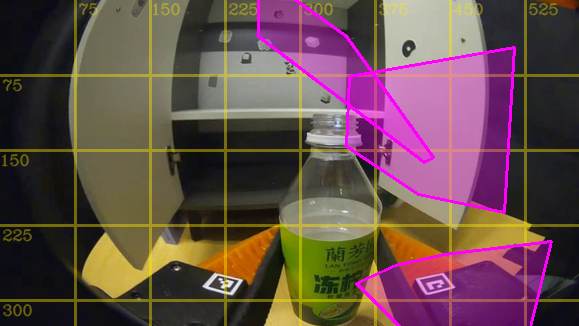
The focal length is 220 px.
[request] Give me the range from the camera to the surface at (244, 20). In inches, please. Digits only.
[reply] 20.5
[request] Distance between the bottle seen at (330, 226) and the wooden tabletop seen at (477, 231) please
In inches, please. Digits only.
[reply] 21.4
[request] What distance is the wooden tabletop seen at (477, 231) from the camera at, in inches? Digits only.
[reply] 14.1
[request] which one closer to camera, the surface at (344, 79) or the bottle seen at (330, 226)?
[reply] bottle seen at (330, 226)
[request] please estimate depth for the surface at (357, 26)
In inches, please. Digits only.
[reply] 19.7
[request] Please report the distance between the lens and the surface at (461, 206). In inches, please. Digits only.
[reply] 9.3
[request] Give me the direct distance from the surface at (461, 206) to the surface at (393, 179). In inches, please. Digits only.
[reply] 7.2
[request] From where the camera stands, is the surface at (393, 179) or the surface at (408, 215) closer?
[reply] surface at (393, 179)
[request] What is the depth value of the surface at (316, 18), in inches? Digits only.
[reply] 21.4
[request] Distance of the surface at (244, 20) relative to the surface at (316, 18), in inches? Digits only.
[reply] 9.4
